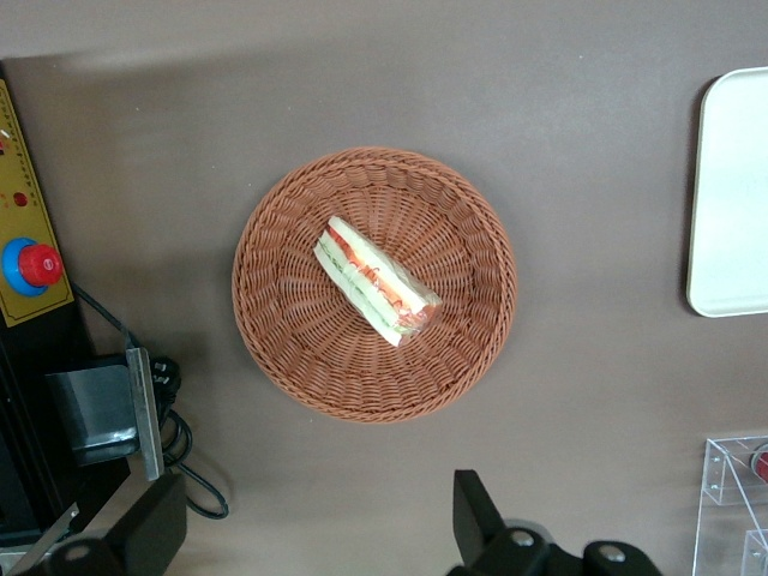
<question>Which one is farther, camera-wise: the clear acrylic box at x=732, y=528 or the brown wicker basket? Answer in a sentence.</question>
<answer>Looking at the clear acrylic box at x=732, y=528 and the brown wicker basket, the one further back is the clear acrylic box.</answer>
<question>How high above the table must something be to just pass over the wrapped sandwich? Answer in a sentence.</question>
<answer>The top of the wrapped sandwich is 5.1in above the table.</answer>
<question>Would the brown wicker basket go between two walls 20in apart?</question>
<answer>yes</answer>
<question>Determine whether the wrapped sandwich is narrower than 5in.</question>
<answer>yes</answer>
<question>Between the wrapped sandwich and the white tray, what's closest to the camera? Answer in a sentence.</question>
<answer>Between the wrapped sandwich and the white tray, the lens is nearest to the wrapped sandwich.</answer>
